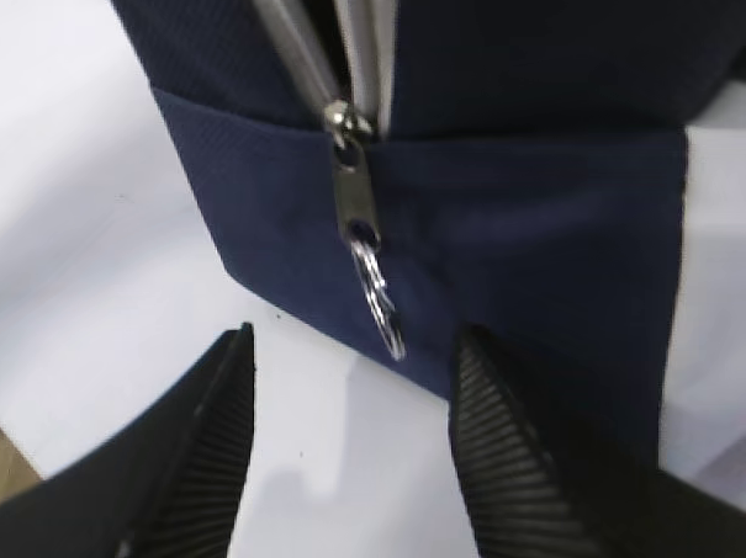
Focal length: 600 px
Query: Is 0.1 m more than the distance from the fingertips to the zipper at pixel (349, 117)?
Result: Yes
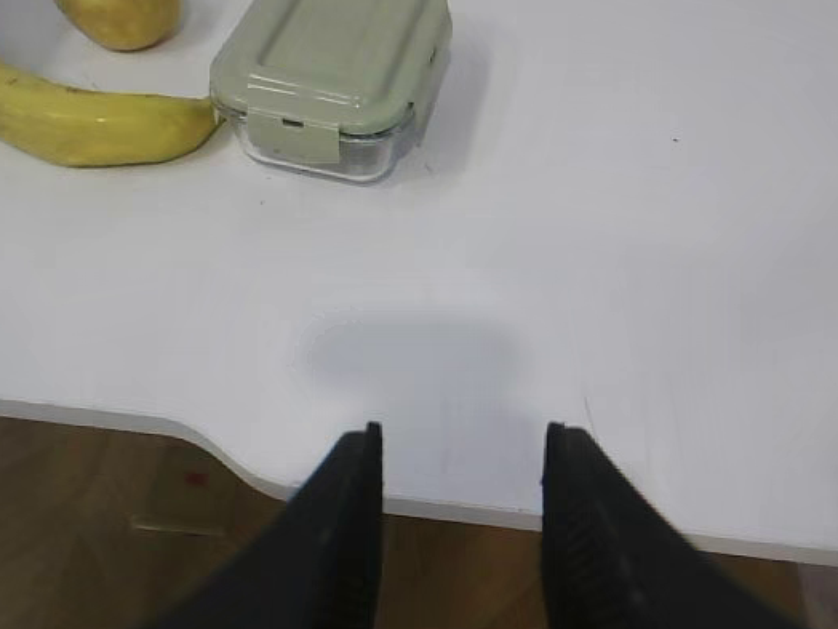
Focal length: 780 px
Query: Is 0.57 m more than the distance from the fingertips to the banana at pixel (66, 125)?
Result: Yes
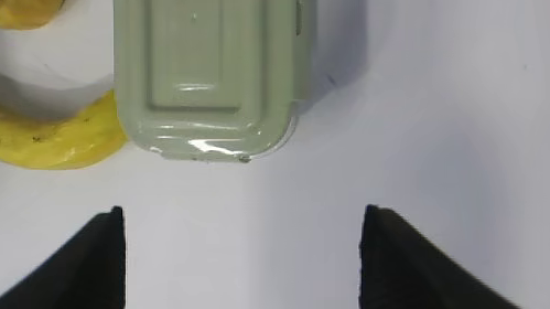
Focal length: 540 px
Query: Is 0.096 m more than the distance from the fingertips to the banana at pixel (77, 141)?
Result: No
